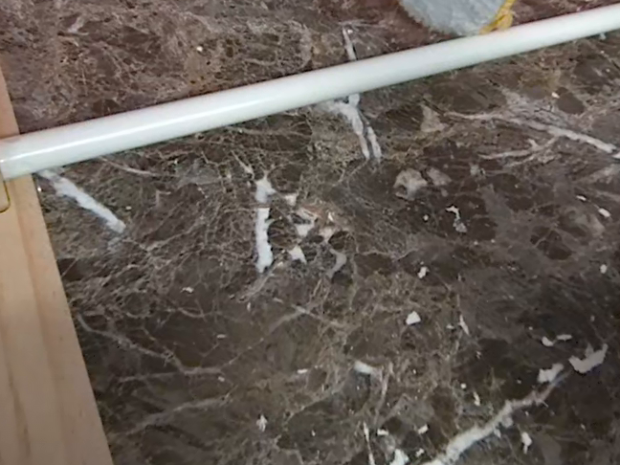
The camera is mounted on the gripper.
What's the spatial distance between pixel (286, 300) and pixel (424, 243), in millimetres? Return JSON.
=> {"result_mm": 66}
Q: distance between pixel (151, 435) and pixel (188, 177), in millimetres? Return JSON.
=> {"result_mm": 93}
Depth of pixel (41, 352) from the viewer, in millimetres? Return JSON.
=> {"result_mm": 210}
